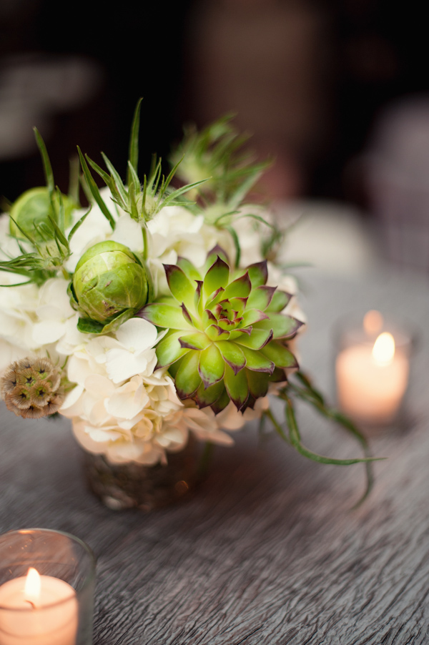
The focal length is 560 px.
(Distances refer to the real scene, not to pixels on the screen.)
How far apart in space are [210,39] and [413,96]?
1.12 metres

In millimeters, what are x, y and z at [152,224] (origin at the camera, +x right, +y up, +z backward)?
(-55, 88, -500)

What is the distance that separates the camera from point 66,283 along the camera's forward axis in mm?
488

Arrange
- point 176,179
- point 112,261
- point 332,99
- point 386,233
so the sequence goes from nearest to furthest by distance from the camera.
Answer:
point 112,261 → point 386,233 → point 176,179 → point 332,99

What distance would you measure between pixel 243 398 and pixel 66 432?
0.35m

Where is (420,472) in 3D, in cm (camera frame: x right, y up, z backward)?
(25, -18, -67)

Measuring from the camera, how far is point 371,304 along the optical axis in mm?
1048

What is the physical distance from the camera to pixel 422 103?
2.20 m

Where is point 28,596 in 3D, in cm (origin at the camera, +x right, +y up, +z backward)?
(-14, -20, -42)

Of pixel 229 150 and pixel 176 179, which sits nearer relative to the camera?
pixel 229 150

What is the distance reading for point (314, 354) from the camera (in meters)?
0.90

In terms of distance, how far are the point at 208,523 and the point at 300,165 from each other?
276 cm

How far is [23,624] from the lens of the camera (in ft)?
1.24

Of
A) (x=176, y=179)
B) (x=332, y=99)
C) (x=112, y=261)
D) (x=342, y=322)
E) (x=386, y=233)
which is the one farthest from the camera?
(x=332, y=99)

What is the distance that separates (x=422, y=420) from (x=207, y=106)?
2.80 metres

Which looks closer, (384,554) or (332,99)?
(384,554)

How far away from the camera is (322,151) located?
10.1 ft

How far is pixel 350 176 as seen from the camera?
2348 mm

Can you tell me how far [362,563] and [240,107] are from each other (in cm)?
295

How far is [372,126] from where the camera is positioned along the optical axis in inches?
118

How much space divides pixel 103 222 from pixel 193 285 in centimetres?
10

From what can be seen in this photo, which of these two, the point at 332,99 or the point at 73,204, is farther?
the point at 332,99

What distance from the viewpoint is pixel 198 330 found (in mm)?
467
